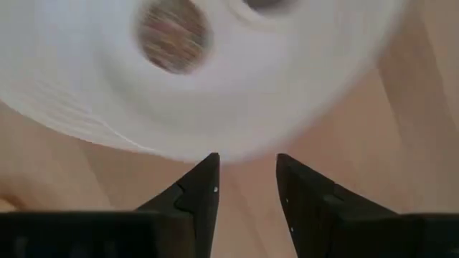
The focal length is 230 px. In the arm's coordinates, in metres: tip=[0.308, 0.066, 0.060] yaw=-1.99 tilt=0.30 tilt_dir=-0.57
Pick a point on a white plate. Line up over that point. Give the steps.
White plate: pixel (284, 61)
Going straight down, the gripper lands at: (238, 146)
Error right in the image ≈ 0.034 m
Error up in the image ≈ 0.063 m
Image right, in the arm's axes = (cos(yaw), sin(yaw)) = (cos(-1.99), sin(-1.99)) = (-0.407, -0.913)
Image up, in the arm's axes = (-sin(yaw), cos(yaw)) = (0.913, -0.407)
Move = error right × image right + error up × image up = 0.034 × (-0.407, -0.913) + 0.063 × (0.913, -0.407) = (0.044, -0.057) m
Goal = tip + move = (0.308, 0.066) + (0.044, -0.057) = (0.352, 0.009) m
Distance to move = √(0.044² + (-0.057)²) = 0.072 m
Lined up to begin with (within 0.02 m)? 0.072 ≥ 0.02, so no
